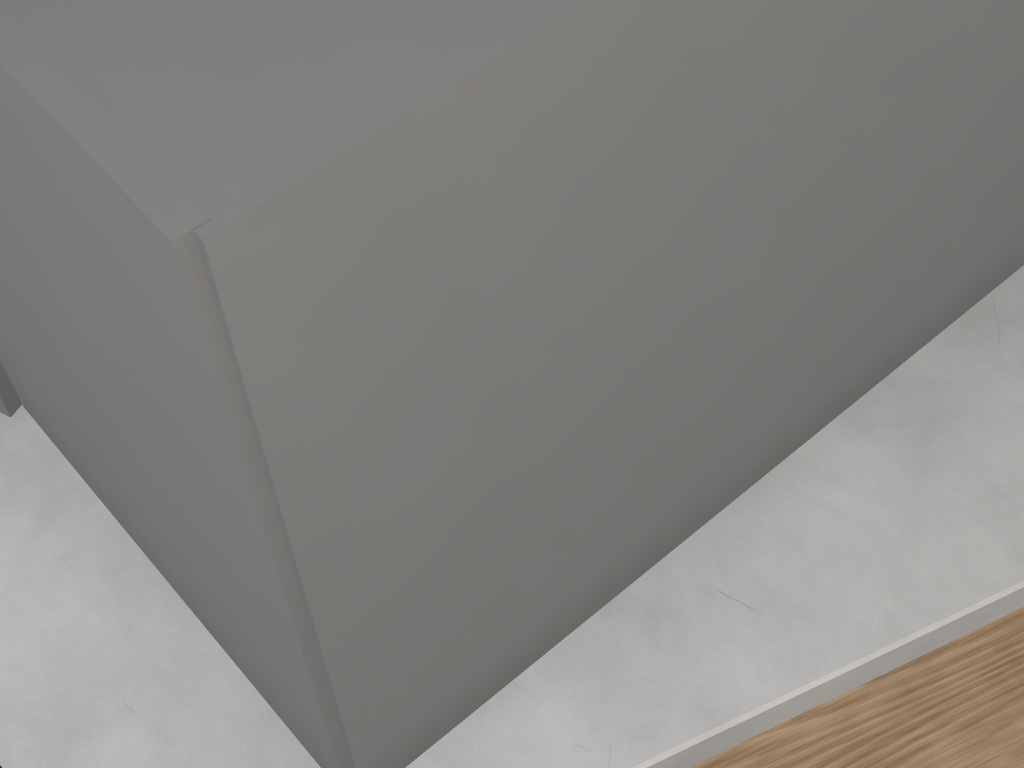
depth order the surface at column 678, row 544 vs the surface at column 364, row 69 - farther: the surface at column 678, row 544
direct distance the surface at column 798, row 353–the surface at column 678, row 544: 10.8 cm
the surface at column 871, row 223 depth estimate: 59.5 cm
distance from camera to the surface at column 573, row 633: 66.3 cm
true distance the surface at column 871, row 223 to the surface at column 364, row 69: 29.0 cm
